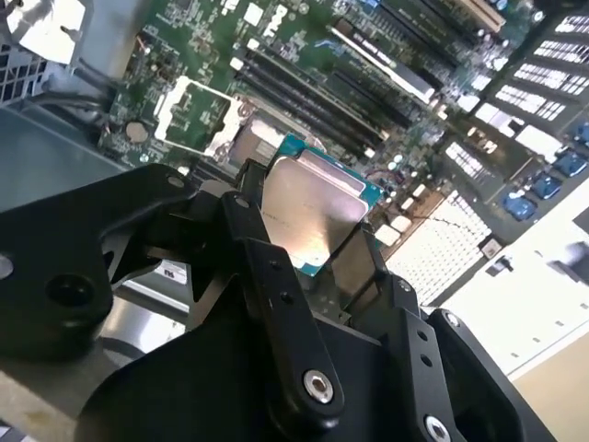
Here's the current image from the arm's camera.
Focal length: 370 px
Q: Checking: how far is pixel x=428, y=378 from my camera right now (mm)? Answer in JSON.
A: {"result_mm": 77}
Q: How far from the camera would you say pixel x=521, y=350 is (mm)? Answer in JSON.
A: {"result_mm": 549}
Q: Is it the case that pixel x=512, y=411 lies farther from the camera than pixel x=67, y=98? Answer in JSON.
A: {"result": false}
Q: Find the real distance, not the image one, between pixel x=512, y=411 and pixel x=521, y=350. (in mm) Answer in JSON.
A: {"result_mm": 572}
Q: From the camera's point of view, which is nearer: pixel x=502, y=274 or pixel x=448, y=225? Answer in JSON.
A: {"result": "pixel x=502, y=274"}
